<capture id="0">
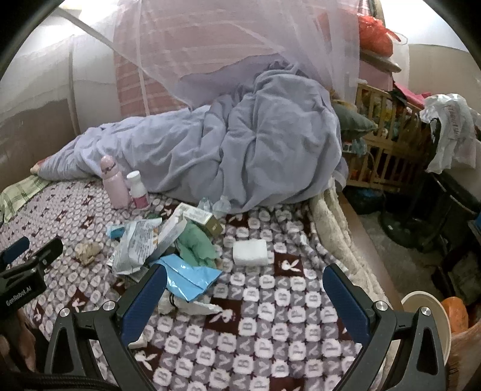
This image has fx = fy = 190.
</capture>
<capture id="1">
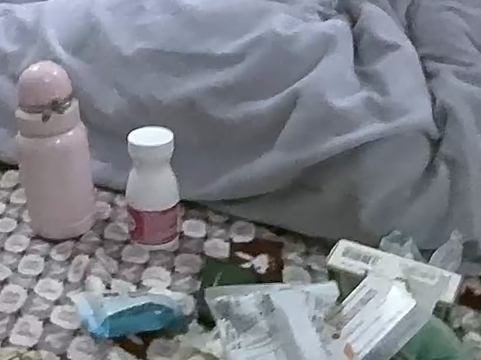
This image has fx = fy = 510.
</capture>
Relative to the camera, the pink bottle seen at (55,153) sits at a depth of 42.9cm.
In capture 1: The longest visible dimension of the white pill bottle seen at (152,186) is 10.8cm.
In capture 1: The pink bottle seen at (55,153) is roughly 6.6cm across.
